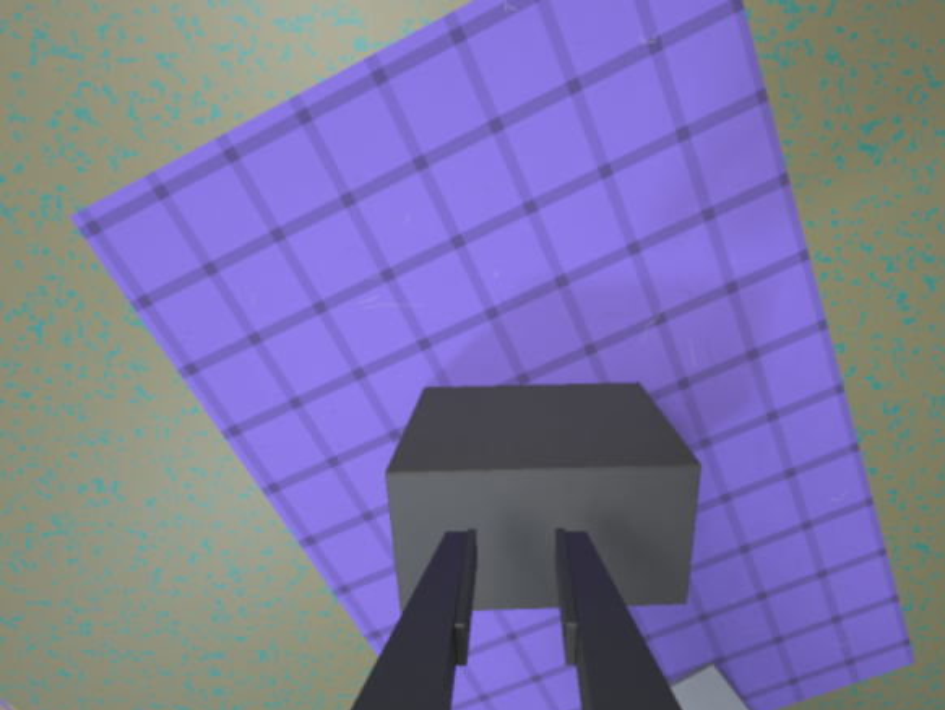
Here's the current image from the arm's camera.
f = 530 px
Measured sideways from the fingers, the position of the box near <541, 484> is 0.8 cm to the right.
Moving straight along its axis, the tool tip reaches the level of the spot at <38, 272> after 12.4 cm.
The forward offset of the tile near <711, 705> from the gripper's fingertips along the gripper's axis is 11.9 cm.
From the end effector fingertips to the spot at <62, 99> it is 25.1 cm.
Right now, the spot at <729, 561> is 20.1 cm from the gripper tips.
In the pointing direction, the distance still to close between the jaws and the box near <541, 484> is 3.8 cm.
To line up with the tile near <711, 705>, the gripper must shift right.
